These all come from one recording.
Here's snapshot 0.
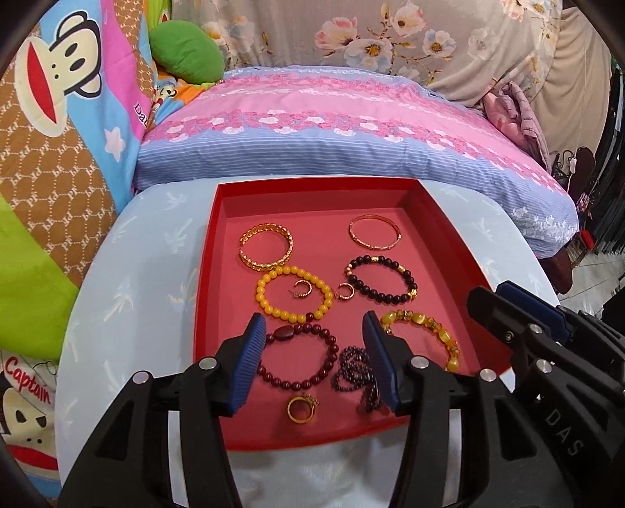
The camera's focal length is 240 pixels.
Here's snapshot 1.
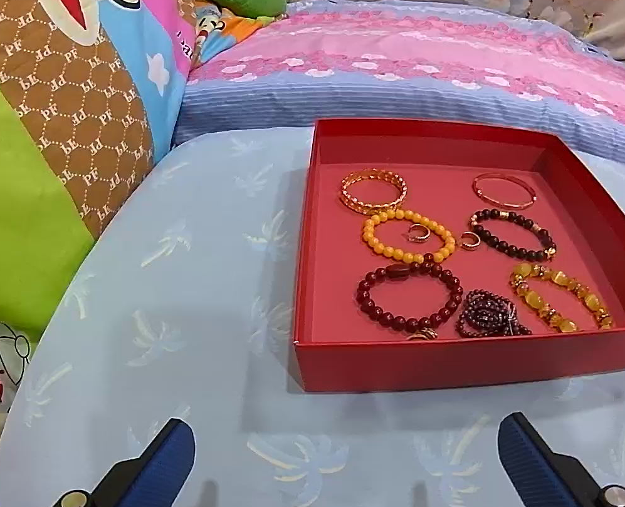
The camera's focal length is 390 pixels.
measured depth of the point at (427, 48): 60.9 centimeters.
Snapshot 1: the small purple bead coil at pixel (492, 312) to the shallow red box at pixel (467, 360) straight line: 6.3 centimeters.
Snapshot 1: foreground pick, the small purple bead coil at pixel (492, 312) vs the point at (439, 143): The small purple bead coil at pixel (492, 312).
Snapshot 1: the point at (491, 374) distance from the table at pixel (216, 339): 16.3 centimeters.
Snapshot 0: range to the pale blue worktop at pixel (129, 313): 18.6 centimeters.
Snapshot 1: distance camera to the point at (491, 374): 18.0 centimeters.
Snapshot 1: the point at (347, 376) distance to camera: 18.3 centimeters.
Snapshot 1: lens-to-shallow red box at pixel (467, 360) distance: 17.0 centimeters.
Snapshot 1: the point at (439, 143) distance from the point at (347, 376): 25.5 centimeters.
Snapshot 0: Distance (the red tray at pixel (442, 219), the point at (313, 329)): 17.8 centimeters.
